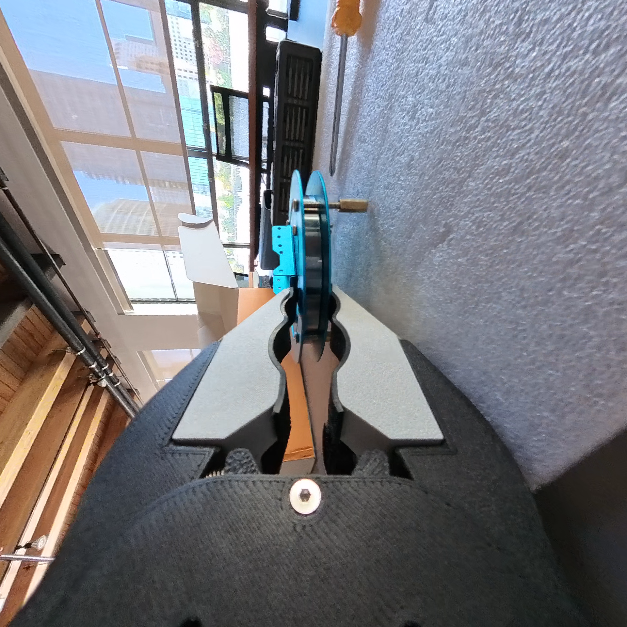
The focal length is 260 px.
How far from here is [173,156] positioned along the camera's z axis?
9.973 ft

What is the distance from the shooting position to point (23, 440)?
281.0cm

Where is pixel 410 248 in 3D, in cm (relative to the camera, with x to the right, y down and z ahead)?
(3.9, -2.6, 10.6)

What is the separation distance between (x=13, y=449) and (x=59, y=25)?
397.0 cm

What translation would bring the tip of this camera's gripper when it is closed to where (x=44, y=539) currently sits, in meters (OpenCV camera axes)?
(-3.012, 2.545, 2.790)

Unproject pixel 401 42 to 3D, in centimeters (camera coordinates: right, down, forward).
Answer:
(3.7, -11.5, 11.2)

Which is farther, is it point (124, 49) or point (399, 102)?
point (124, 49)

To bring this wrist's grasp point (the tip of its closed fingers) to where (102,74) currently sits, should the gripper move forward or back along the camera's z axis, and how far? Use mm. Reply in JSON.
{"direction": "forward", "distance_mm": 2318}

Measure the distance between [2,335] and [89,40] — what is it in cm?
282.8

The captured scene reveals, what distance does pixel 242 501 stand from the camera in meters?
0.050

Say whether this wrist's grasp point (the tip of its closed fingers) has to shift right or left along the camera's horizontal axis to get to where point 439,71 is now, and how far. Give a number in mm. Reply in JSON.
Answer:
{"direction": "right", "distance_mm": 43}

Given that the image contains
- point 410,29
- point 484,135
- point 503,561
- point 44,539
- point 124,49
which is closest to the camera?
point 503,561

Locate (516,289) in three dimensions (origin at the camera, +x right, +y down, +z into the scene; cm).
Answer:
(5.0, -0.6, 6.4)

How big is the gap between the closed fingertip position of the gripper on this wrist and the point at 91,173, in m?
4.137

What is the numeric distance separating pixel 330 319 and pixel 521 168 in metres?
0.088

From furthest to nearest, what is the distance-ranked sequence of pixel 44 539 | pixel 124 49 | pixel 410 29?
pixel 44 539 → pixel 124 49 → pixel 410 29

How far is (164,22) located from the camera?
2246mm

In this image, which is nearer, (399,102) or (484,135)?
(484,135)

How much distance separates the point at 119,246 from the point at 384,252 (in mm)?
4552

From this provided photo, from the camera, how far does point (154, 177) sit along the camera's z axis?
3159mm

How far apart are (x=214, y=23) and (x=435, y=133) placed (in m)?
3.614

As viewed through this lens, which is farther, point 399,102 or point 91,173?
point 91,173

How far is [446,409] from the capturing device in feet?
0.232

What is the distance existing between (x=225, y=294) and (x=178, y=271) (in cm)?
427.2

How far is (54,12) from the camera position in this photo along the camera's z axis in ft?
7.123

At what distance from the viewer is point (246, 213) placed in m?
3.767

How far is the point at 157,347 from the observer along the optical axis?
491.6cm
